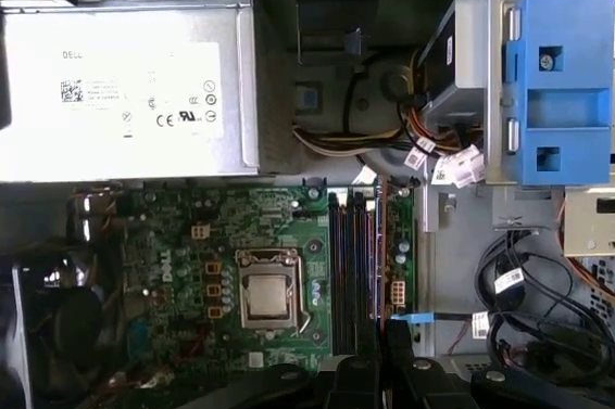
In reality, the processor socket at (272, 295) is 5.1 cm wide.
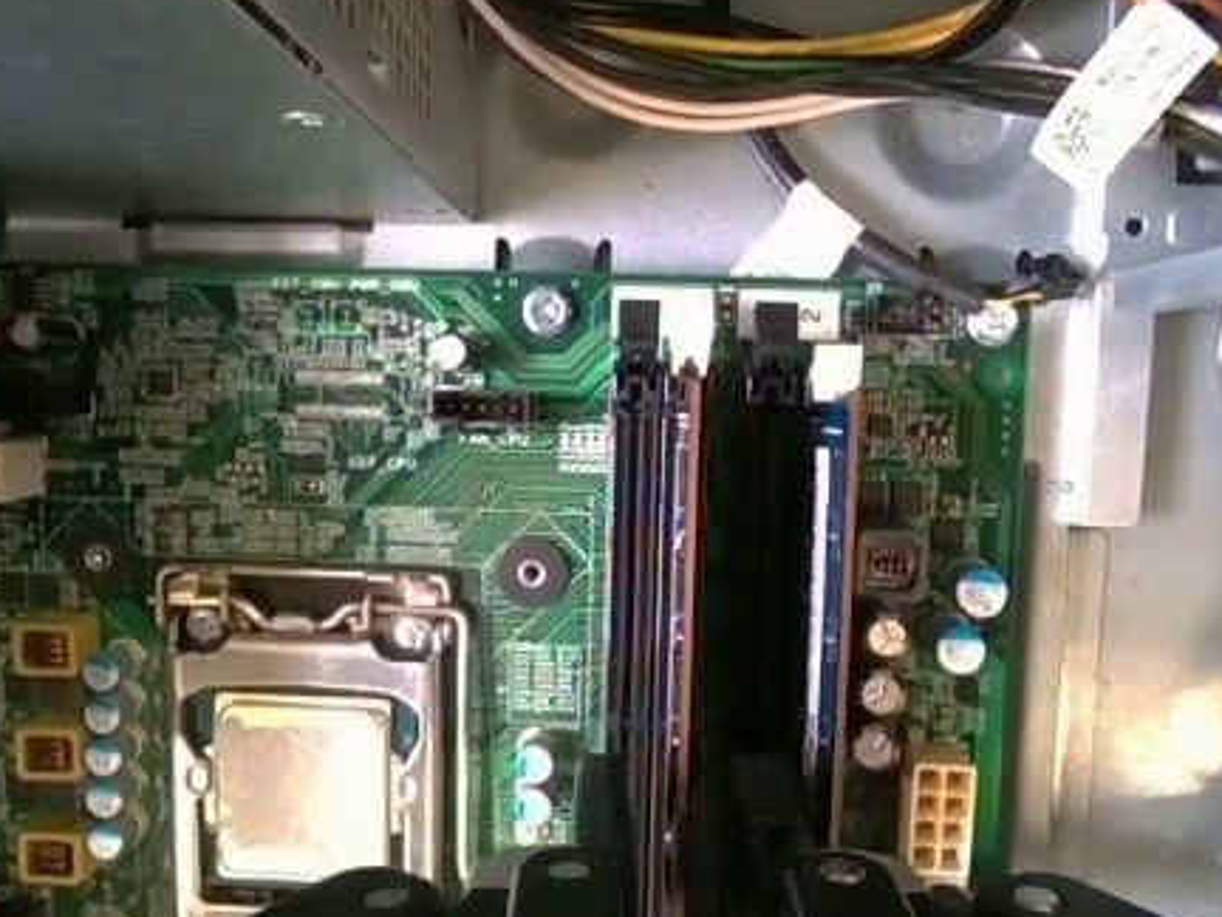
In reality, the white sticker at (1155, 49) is 1.2 cm wide.
